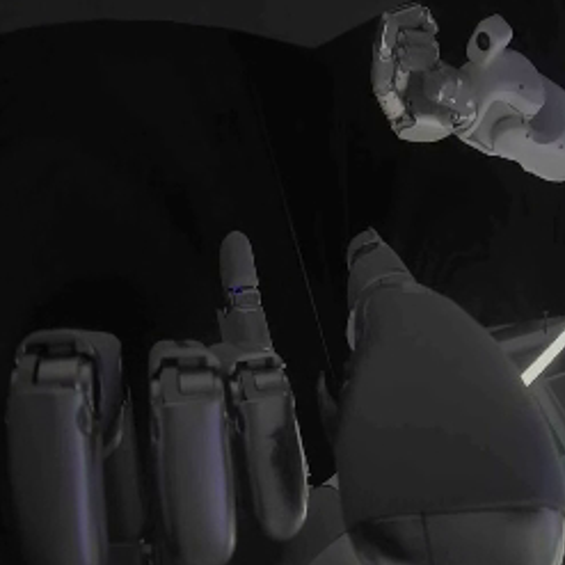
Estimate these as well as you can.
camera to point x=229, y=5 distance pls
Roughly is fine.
About 17 inches.
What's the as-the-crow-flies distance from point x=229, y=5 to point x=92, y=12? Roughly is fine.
About 9 inches.
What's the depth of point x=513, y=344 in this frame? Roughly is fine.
About 86 inches.
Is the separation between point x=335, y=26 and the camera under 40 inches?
Yes.
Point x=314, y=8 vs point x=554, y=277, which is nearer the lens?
Point x=314, y=8.
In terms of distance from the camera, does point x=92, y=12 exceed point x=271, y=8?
No.
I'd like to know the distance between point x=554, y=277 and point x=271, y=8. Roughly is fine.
About 53 inches.
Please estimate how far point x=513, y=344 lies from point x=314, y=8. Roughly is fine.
About 107 inches.
